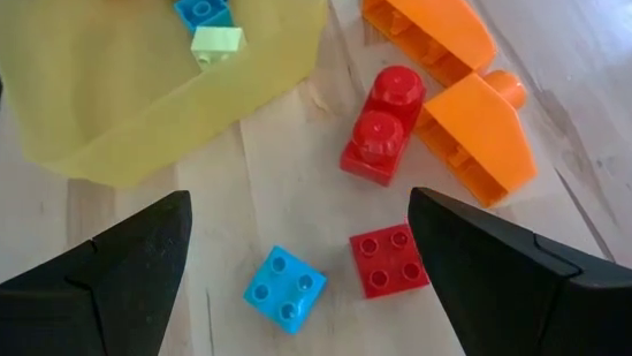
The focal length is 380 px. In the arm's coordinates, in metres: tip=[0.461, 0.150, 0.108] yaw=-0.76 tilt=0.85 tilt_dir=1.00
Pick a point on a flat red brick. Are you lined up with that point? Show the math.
Flat red brick: at (389, 260)
Where the gripper would land, going straight down: (335, 269)
Gap right in the image ≈ 0.028 m
Gap up in the image ≈ 0.001 m
Image right, in the arm's axes = (cos(yaw), sin(yaw)) = (cos(-0.76), sin(-0.76)) = (0.725, -0.689)
Image up, in the arm's axes = (-sin(yaw), cos(yaw)) = (0.689, 0.725)
Move = gap right * image right + gap up * image up = 0.028 * (0.725, -0.689) + 0.001 * (0.689, 0.725) = (0.021, -0.019) m
Goal = tip + move = (0.461, 0.150) + (0.021, -0.019) = (0.482, 0.131) m
Length of the move = sqrt(0.021^2 + (-0.019)^2) = 0.028 m
Lined up (within 0.02 m)? 0.028 >= 0.02, so no
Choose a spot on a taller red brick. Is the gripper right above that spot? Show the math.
Taller red brick: at (380, 126)
Where the gripper would land, going straight down: (335, 269)
Gap right in the image ≈ 0.031 m
Gap up in the image ≈ 0.066 m
Image right, in the arm's axes = (cos(yaw), sin(yaw)) = (cos(-0.76), sin(-0.76)) = (0.725, -0.689)
Image up, in the arm's axes = (-sin(yaw), cos(yaw)) = (0.689, 0.725)
Move = gap right * image right + gap up * image up = 0.031 * (0.725, -0.689) + 0.066 * (0.689, 0.725) = (0.068, 0.026) m
Goal = tip + move = (0.461, 0.150) + (0.068, 0.026) = (0.529, 0.176) m
Length of the move = sqrt(0.068^2 + 0.026^2) = 0.073 m
Lined up (within 0.02 m)? 0.073 >= 0.02, so no
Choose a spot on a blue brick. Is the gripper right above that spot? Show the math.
Blue brick: at (284, 286)
Where the gripper would land, going straight down: (335, 269)
Gap right in the image ≈ -0.024 m
Gap up in the image ≈ -0.011 m
Image right, in the arm's axes = (cos(yaw), sin(yaw)) = (cos(-0.76), sin(-0.76)) = (0.725, -0.689)
Image up, in the arm's axes = (-sin(yaw), cos(yaw)) = (0.689, 0.725)
Move = gap right * image right + gap up * image up = -0.024 * (0.725, -0.689) + (-0.011) * (0.689, 0.725) = (-0.025, 0.009) m
Goal = tip + move = (0.461, 0.150) + (-0.025, 0.009) = (0.436, 0.159) m
Length of the move = sqrt((-0.025)^2 + 0.009^2) = 0.027 m
Lined up (within 0.02 m)? 0.027 >= 0.02, so no
